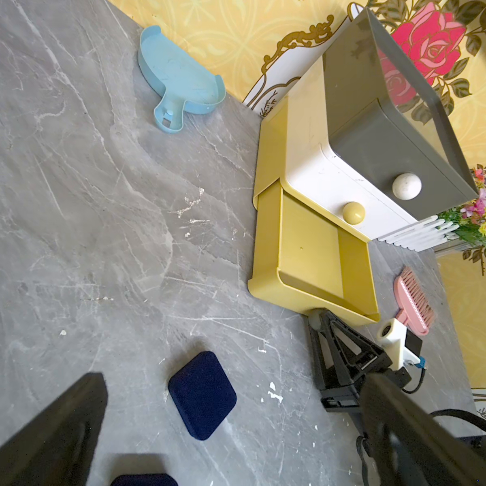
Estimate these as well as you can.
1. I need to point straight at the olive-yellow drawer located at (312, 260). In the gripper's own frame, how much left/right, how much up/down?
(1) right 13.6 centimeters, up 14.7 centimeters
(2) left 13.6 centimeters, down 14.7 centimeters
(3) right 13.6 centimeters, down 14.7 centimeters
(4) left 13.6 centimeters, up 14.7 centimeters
(3) right 13.6 centimeters, down 14.7 centimeters
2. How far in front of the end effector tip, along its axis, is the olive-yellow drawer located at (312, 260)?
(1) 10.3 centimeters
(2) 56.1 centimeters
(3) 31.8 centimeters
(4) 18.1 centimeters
(3) 31.8 centimeters
